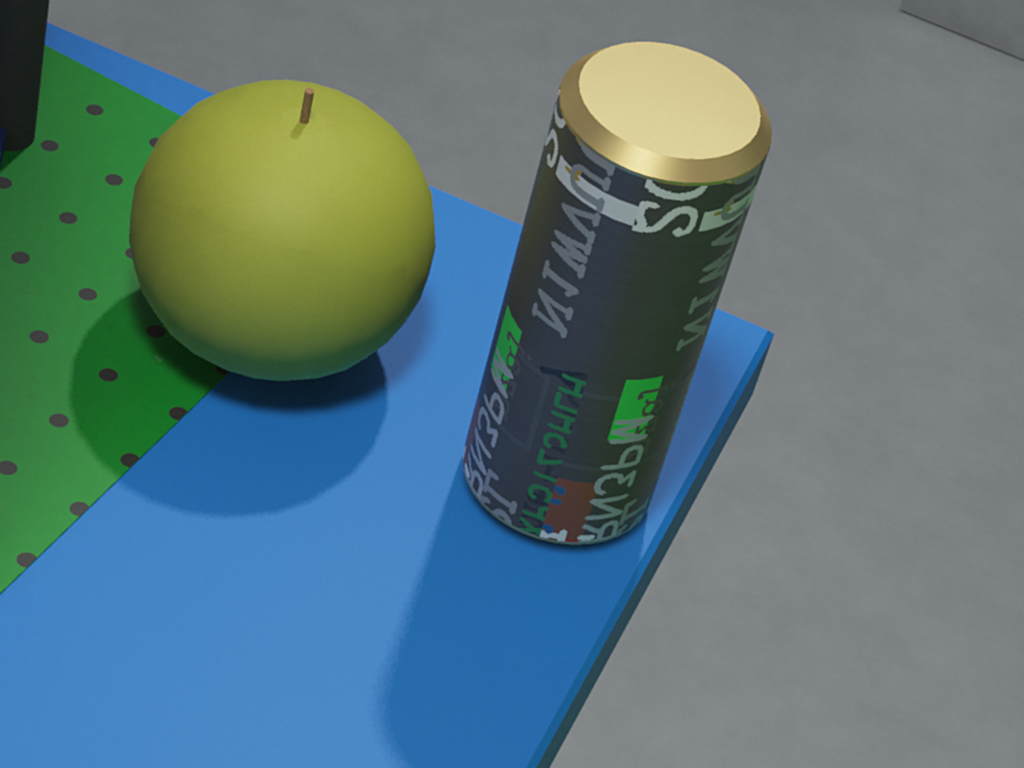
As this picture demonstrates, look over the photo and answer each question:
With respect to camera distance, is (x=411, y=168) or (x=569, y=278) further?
(x=411, y=168)

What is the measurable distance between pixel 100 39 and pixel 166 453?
1628 mm

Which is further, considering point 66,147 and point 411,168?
point 66,147

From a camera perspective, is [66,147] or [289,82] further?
[66,147]

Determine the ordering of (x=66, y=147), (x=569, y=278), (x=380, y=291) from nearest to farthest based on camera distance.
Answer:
(x=569, y=278), (x=380, y=291), (x=66, y=147)

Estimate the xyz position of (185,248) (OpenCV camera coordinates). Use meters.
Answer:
(-0.085, -0.035, 0.725)

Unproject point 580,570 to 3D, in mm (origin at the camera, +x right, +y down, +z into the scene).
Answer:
(18, 50, 743)

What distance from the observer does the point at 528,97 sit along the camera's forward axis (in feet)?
7.821

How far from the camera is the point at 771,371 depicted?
218.9 cm

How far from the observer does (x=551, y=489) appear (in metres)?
0.730

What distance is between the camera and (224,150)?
72.6 cm

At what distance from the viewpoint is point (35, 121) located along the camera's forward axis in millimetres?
819

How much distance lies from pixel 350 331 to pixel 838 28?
187.6 cm

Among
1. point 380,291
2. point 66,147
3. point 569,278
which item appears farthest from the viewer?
point 66,147

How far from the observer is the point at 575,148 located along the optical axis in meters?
0.667

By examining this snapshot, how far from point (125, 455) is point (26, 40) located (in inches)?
5.22

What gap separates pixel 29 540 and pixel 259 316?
82 mm

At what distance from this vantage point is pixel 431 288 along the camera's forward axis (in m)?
0.814

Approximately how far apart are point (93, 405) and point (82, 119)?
12.2cm

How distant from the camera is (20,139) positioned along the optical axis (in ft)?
2.682

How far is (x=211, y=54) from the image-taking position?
92.08 inches

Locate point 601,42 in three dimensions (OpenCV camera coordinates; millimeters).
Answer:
(79, -301, 2463)

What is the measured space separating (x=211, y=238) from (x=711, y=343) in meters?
0.171
